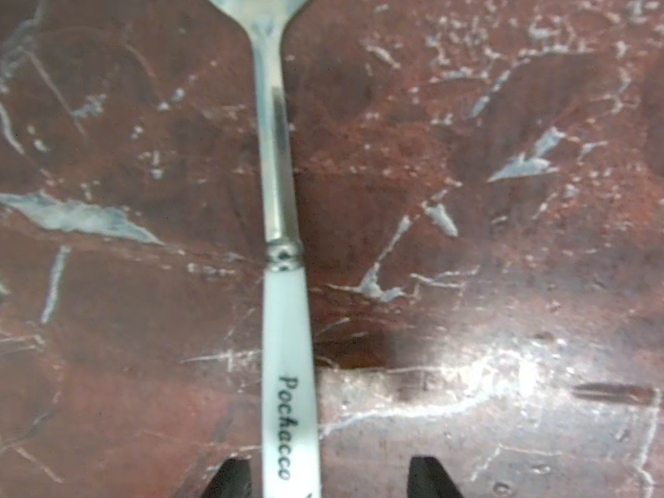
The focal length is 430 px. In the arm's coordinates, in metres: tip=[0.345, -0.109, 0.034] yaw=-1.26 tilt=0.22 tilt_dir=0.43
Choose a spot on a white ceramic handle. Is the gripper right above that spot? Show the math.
White ceramic handle: pixel (289, 347)
Where the gripper would land: (330, 415)
Error right in the image ≈ -0.009 m
Error up in the image ≈ 0.025 m
Image right, in the arm's axes = (cos(yaw), sin(yaw)) = (cos(-1.26), sin(-1.26)) = (0.306, -0.952)
Image up, in the arm's axes = (-sin(yaw), cos(yaw)) = (0.952, 0.306)
Move = error right · image right + error up · image up = -0.009 · (0.306, -0.952) + 0.025 · (0.952, 0.306) = (0.021, 0.016) m
Goal = tip + move = (0.345, -0.109) + (0.021, 0.016) = (0.366, -0.093) m
Length of the move = √(0.021² + 0.016²) = 0.026 m
Lined up (within 0.02 m)? 0.026 ≥ 0.02, so no
